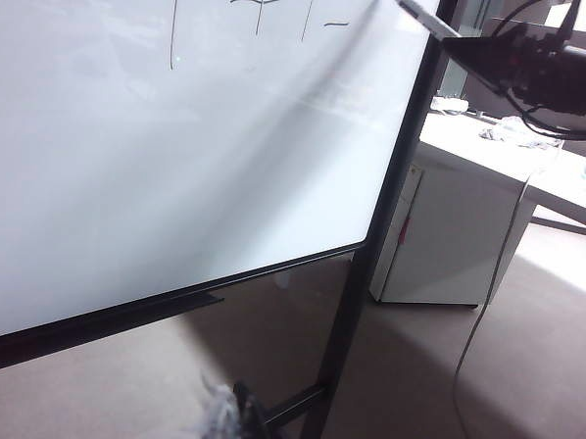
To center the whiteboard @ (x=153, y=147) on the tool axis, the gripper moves 113 millimeters left and 49 millimeters down.
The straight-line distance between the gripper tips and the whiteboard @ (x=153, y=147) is 359 millimeters.
